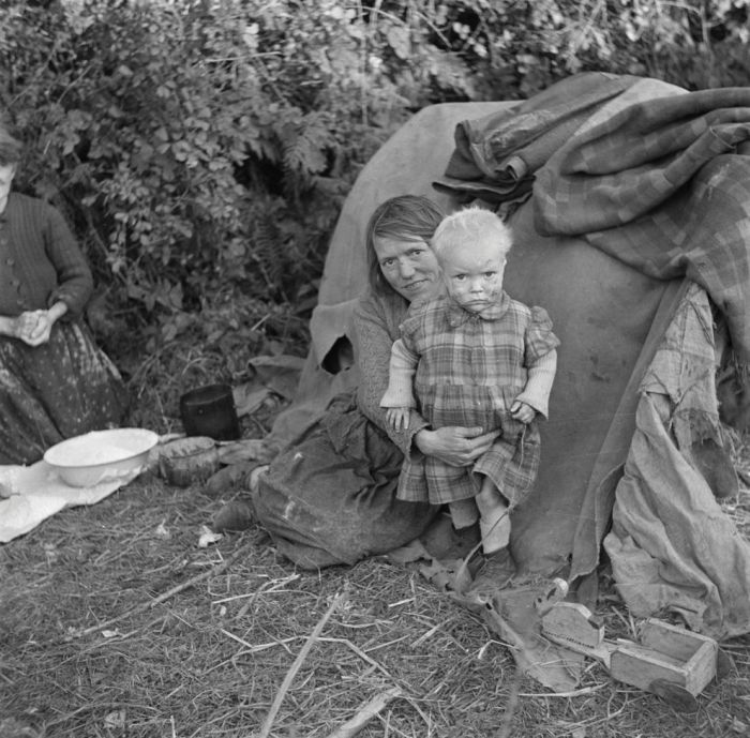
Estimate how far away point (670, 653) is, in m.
2.59
